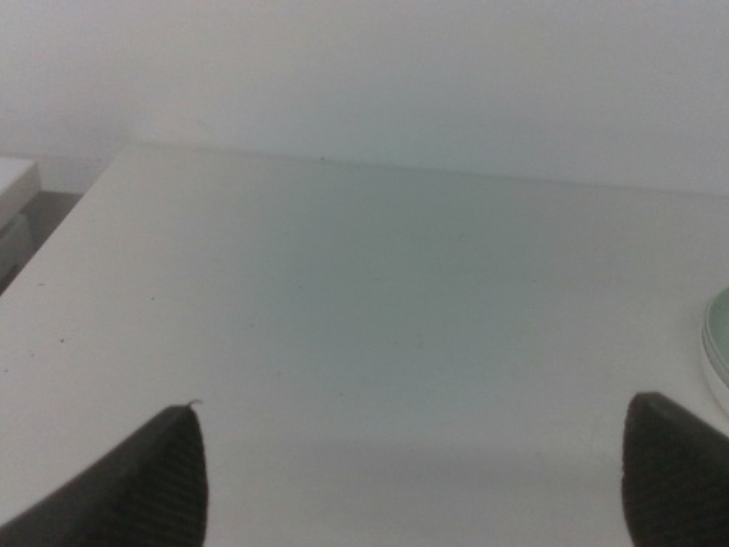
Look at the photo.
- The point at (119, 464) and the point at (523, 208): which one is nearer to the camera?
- the point at (119, 464)
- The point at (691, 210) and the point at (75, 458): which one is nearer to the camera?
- the point at (75, 458)
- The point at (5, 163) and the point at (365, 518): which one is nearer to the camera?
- the point at (365, 518)
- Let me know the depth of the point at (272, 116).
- roughly 24.2 inches
